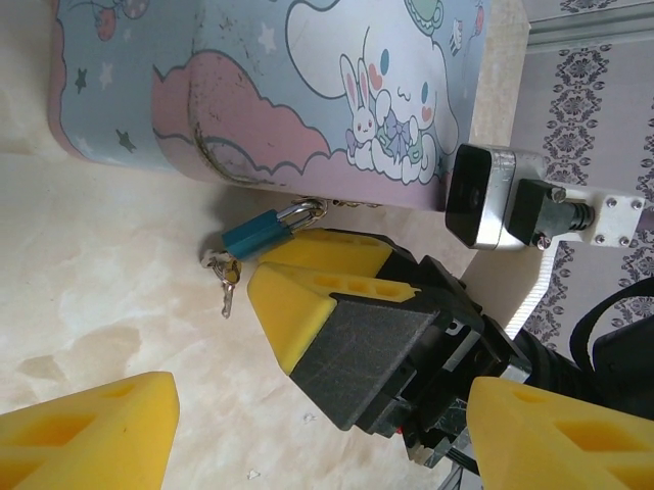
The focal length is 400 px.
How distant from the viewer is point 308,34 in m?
0.098

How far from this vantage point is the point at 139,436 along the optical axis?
77 mm

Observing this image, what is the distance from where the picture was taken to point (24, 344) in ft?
0.412

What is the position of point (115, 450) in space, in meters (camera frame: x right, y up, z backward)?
(-0.035, -0.035, -0.068)

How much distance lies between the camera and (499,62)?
50.7 centimetres

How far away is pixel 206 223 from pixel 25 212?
0.068m

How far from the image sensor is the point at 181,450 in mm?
183

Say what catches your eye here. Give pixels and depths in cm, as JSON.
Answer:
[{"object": "cartoon-printed tin", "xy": [307, 92], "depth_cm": 10.2}, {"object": "marble-patterned table", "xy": [102, 296], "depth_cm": 14.4}]

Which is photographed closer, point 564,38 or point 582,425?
point 582,425

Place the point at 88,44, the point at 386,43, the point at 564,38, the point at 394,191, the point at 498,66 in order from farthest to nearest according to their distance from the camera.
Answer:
the point at 564,38, the point at 498,66, the point at 394,191, the point at 386,43, the point at 88,44

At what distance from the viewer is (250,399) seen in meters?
0.217

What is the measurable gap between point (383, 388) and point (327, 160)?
9.1 centimetres

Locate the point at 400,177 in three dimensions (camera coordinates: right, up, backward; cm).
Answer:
(3.0, 2.7, -15.0)

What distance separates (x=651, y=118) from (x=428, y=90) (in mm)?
628

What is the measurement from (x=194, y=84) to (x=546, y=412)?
0.091m

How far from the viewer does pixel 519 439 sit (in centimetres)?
7.2

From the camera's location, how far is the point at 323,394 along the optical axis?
0.150 m
